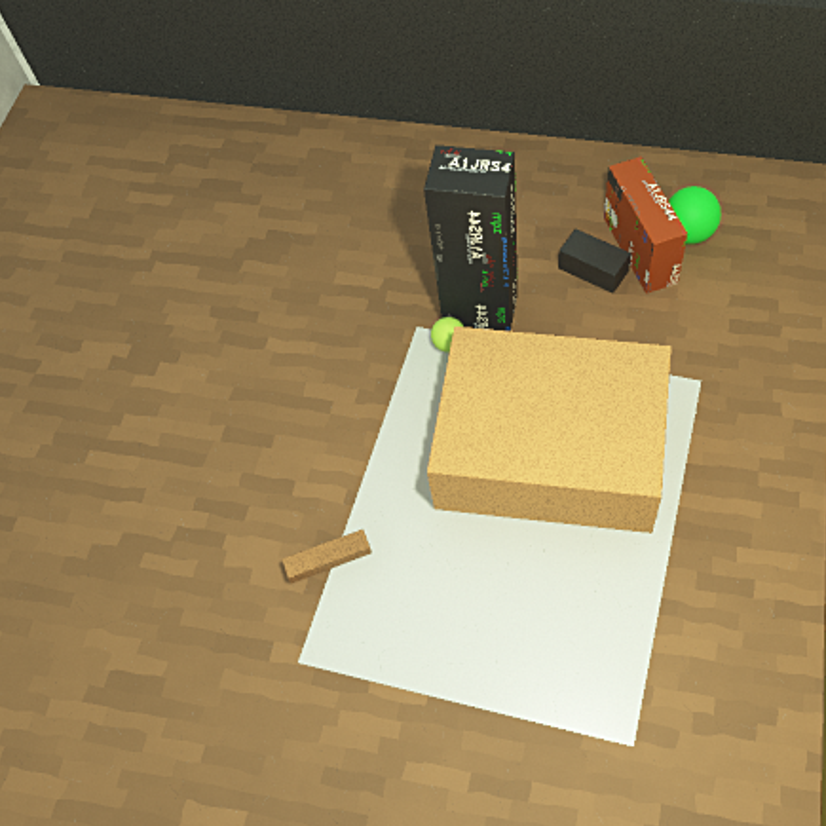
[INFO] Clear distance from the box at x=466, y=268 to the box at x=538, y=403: 0.06 meters
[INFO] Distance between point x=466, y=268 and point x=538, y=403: 0.17 meters
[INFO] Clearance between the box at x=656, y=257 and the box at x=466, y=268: 0.14 meters
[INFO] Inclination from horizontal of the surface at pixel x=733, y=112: 90°
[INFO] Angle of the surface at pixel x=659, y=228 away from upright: 89°
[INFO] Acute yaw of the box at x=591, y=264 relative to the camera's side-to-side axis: 34°
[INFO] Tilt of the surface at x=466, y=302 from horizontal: 90°
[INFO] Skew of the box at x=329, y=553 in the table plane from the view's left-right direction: 19°
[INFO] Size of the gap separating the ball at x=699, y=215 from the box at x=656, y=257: 0.01 meters
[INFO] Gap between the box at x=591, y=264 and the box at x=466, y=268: 0.06 meters
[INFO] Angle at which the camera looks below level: 59°
